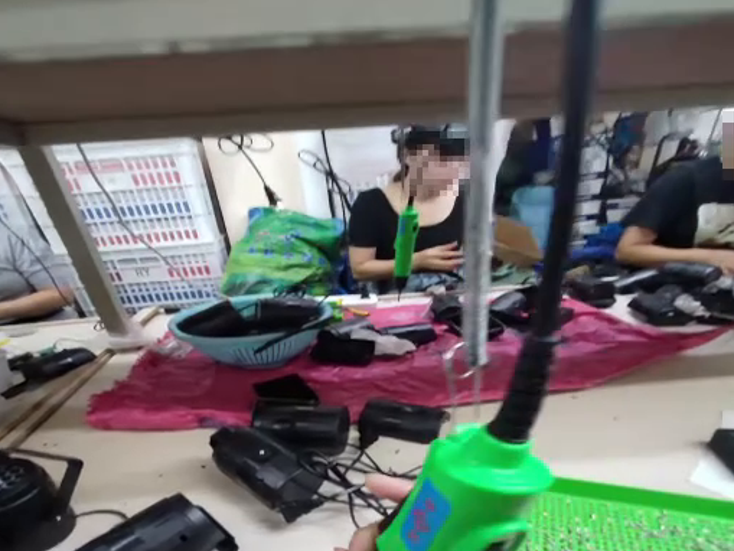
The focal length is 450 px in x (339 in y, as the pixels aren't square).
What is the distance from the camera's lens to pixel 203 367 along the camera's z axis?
2.767 feet

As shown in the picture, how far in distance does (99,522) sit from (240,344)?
396 mm

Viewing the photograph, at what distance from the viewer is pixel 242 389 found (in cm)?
73.0

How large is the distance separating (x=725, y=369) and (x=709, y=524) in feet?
1.447

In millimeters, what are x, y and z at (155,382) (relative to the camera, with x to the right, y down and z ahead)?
(-380, 250, 758)

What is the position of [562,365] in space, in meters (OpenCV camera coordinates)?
(0.318, 0.194, 0.723)

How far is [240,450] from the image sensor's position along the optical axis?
0.419m

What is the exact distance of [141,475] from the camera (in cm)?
47.3

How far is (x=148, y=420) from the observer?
0.584 m

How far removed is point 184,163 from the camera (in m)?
1.738

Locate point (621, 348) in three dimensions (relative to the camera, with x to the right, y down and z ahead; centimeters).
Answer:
(43.4, 16.8, 77.5)

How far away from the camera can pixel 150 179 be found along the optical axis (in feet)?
5.690

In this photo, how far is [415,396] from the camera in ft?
2.167

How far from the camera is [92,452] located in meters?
0.534
